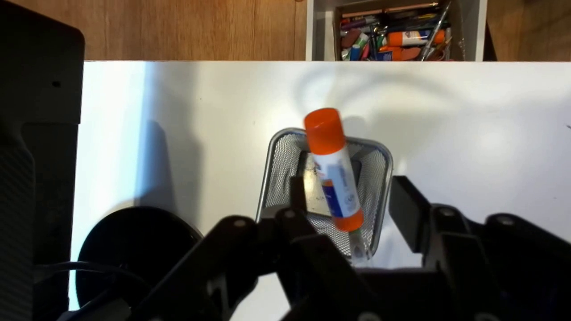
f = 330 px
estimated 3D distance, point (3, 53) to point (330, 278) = 10.8 inches
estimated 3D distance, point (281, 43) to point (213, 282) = 44.9 inches
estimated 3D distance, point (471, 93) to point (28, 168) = 15.8 inches
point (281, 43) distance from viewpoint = 44.9 inches
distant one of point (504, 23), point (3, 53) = Point (504, 23)
